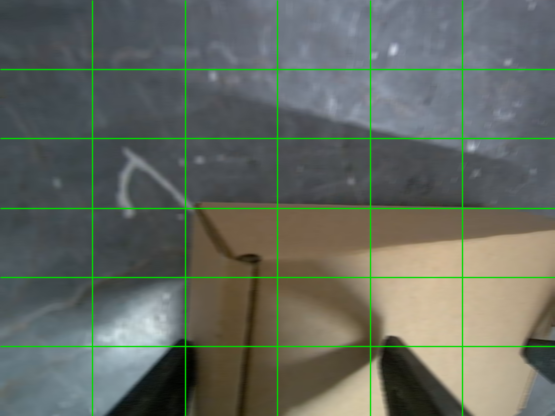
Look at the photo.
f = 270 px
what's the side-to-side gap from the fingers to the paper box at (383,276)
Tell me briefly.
3.4 cm right, more or less.
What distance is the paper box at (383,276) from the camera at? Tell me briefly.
Looks like 9.4 cm.
